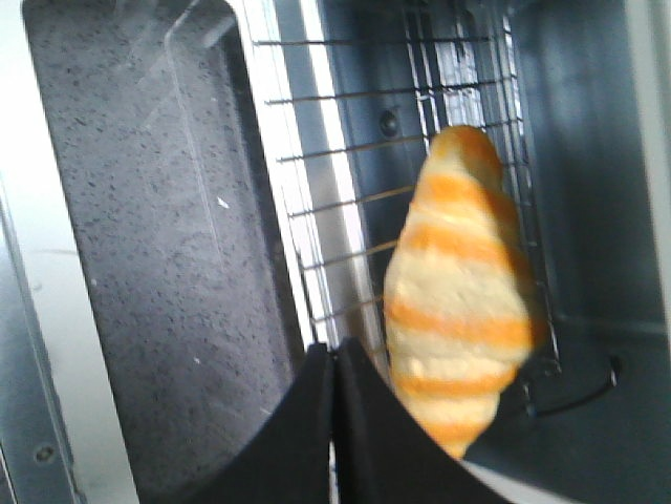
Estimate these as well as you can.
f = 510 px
### Set the gripper width for the bread: how wide is it?
A) 8cm
B) 5cm
A

### Could you tell me how long the bread is in the real world?
A) 5cm
B) 9cm
C) 27cm
D) 15cm
D

